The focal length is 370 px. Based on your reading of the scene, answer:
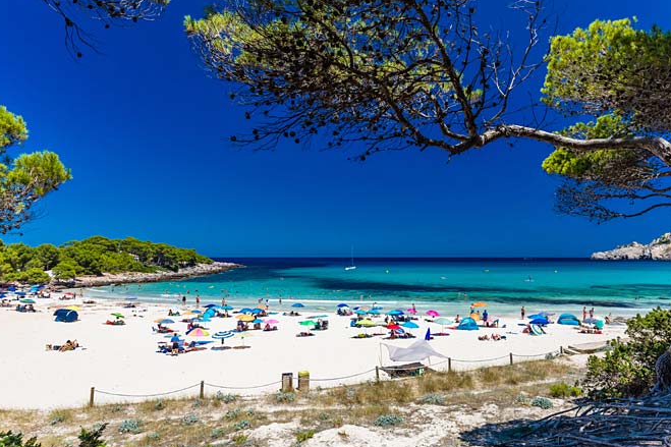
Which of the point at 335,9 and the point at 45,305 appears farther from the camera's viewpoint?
the point at 45,305

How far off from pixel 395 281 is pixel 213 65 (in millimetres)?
75855

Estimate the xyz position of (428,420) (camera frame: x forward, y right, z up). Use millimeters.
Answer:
(8265, 2090, -4424)

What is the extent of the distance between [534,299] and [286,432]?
4708 cm

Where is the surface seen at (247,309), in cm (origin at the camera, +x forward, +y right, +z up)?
(3836, -902, -885)

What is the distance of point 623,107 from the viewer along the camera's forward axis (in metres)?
6.16

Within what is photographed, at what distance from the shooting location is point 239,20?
14.3ft

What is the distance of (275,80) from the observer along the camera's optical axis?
4218mm

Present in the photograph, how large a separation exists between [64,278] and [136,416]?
6762cm

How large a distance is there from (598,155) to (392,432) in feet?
23.3

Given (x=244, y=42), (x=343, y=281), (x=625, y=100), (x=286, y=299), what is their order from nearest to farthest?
(x=244, y=42), (x=625, y=100), (x=286, y=299), (x=343, y=281)

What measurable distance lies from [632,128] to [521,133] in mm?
4356

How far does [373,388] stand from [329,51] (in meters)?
10.3

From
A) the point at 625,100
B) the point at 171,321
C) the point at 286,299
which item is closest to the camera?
the point at 625,100

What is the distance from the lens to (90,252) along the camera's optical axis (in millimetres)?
79916

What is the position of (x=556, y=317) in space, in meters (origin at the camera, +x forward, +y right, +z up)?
(33.89, 20.41, -8.65)

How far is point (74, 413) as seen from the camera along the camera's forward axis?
10.3 meters

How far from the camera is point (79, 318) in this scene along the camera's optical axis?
106ft

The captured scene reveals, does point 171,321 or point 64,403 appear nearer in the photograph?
point 64,403

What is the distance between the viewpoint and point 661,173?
690 centimetres

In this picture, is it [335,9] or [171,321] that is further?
[171,321]

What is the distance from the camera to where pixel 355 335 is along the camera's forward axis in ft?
86.0

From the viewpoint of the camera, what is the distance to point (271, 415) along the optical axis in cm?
921
